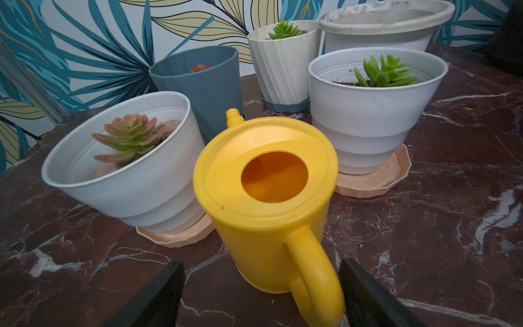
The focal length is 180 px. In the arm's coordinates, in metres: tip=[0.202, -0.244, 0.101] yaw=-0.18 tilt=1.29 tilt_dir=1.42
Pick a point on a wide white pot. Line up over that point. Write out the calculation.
Wide white pot: at (144, 194)
Where the gripper would land: (270, 310)
Error right in the image ≈ -0.097 m
Error up in the image ≈ 0.058 m
Image right, in the arm's axes = (cos(yaw), sin(yaw)) = (cos(-0.18), sin(-0.18)) = (0.984, -0.179)
Image up, in the arm's axes = (-sin(yaw), cos(yaw)) = (0.179, 0.984)
Move = error right × image right + error up × image up = -0.097 × (0.984, -0.179) + 0.058 × (0.179, 0.984) = (-0.085, 0.074) m
Goal = tip + move = (0.202, -0.244) + (-0.085, 0.074) = (0.117, -0.170) m
Length of the move = √((-0.085)² + 0.074²) = 0.113 m
Already lined up (within 0.02 m)? 0.113 ≥ 0.02, so no
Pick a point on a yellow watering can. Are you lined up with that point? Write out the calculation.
Yellow watering can: at (280, 211)
Where the gripper would land: (270, 310)
Error right in the image ≈ 0.011 m
Error up in the image ≈ 0.015 m
Image right, in the arm's axes = (cos(yaw), sin(yaw)) = (cos(-0.18), sin(-0.18)) = (0.984, -0.179)
Image up, in the arm's axes = (-sin(yaw), cos(yaw)) = (0.179, 0.984)
Move = error right × image right + error up × image up = 0.011 × (0.984, -0.179) + 0.015 × (0.179, 0.984) = (0.014, 0.013) m
Goal = tip + move = (0.202, -0.244) + (0.014, 0.013) = (0.216, -0.231) m
Length of the move = √(0.014² + 0.013²) = 0.019 m
Lined up (within 0.02 m)? 0.019 < 0.02, so yes
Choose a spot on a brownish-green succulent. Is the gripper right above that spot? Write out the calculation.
Brownish-green succulent: at (133, 135)
Where the gripper would land: (270, 310)
Error right in the image ≈ -0.122 m
Error up in the image ≈ 0.109 m
Image right, in the arm's axes = (cos(yaw), sin(yaw)) = (cos(-0.18), sin(-0.18)) = (0.984, -0.179)
Image up, in the arm's axes = (-sin(yaw), cos(yaw)) = (0.179, 0.984)
Move = error right × image right + error up × image up = -0.122 × (0.984, -0.179) + 0.109 × (0.179, 0.984) = (-0.101, 0.129) m
Goal = tip + move = (0.202, -0.244) + (-0.101, 0.129) = (0.101, -0.115) m
Length of the move = √((-0.101)² + 0.129²) = 0.164 m
Lined up (within 0.02 m)? 0.164 ≥ 0.02, so no
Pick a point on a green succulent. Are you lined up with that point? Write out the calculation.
Green succulent: at (389, 76)
Where the gripper would land: (270, 310)
Error right in the image ≈ 0.136 m
Error up in the image ≈ 0.162 m
Image right, in the arm's axes = (cos(yaw), sin(yaw)) = (cos(-0.18), sin(-0.18)) = (0.984, -0.179)
Image up, in the arm's axes = (-sin(yaw), cos(yaw)) = (0.179, 0.984)
Move = error right × image right + error up × image up = 0.136 × (0.984, -0.179) + 0.162 × (0.179, 0.984) = (0.163, 0.135) m
Goal = tip + move = (0.202, -0.244) + (0.163, 0.135) = (0.365, -0.109) m
Length of the move = √(0.163² + 0.135²) = 0.212 m
Lined up (within 0.02 m)? 0.212 ≥ 0.02, so no
